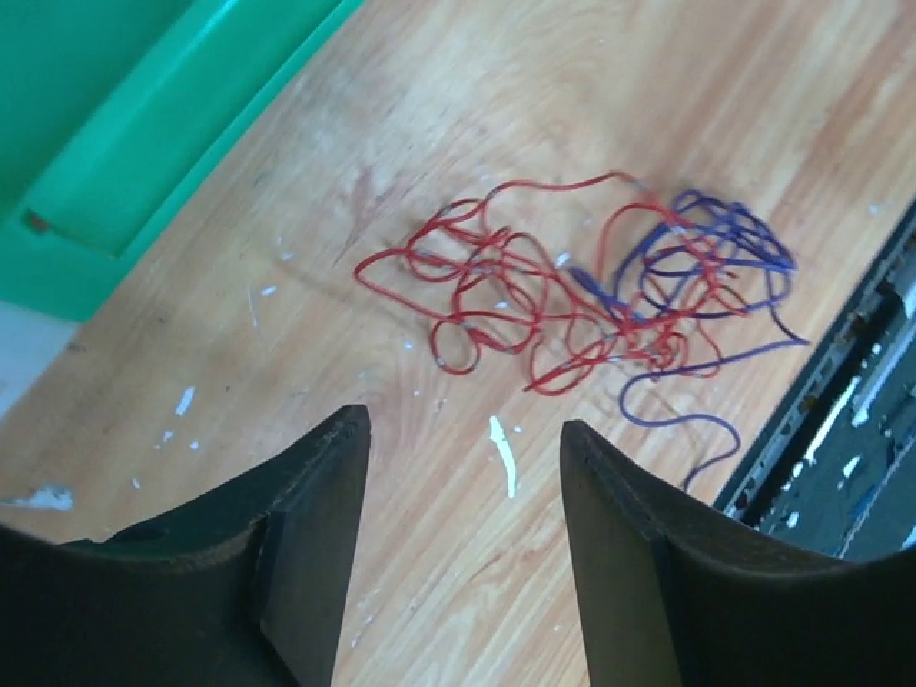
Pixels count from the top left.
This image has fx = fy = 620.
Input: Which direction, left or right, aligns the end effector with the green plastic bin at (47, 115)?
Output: left
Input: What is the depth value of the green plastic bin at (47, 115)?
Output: 5.5 inches
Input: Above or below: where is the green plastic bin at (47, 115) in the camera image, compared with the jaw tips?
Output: above
